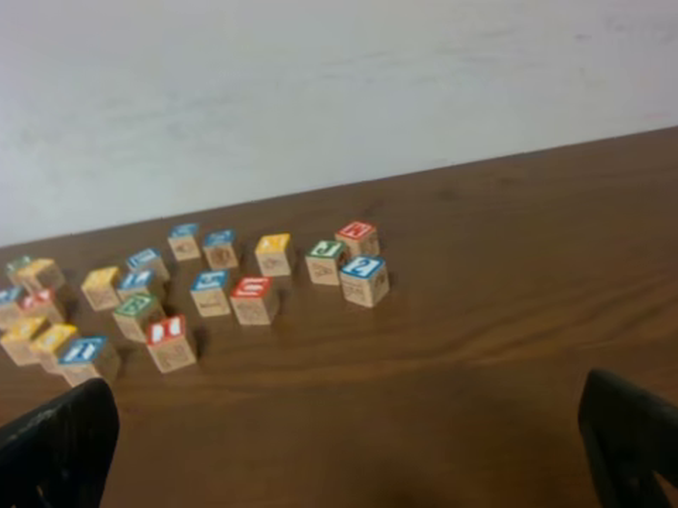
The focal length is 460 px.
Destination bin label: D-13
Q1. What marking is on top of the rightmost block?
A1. The rightmost block has a number 2 on its top.

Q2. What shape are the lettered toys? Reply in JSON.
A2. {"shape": "cube"}

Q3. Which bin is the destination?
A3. Bin D-13

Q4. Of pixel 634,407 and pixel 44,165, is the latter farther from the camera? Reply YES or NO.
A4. YES.

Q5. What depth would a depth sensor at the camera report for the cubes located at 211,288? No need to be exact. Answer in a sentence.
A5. The cubes located at 211,288 appears at a camera distance of 402 mm.

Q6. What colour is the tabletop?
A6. Dark brown

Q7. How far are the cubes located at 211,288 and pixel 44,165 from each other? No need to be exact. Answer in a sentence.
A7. Pixel 44,165 lies at a distance from the cubes located at 211,288 of about 371 mm.

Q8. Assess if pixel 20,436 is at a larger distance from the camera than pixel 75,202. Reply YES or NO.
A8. NO.

